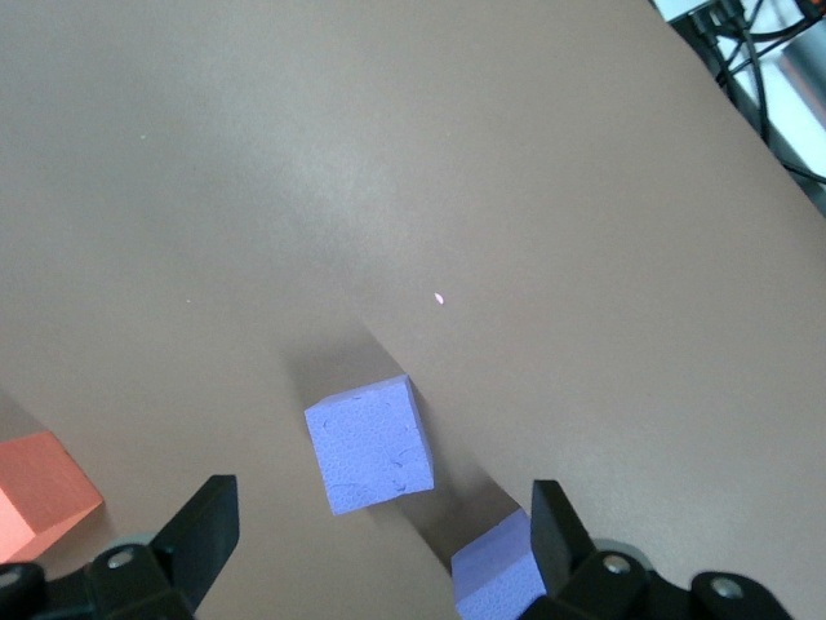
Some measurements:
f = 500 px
Estimate how far from the lens the purple block at pixel x=365, y=429 is.
27.7 centimeters.
So is the purple block at pixel x=365, y=429 left of the fingers, or right of them?
Left.
fingers to the red block at pixel x=47, y=494 how far
26.6 centimeters.
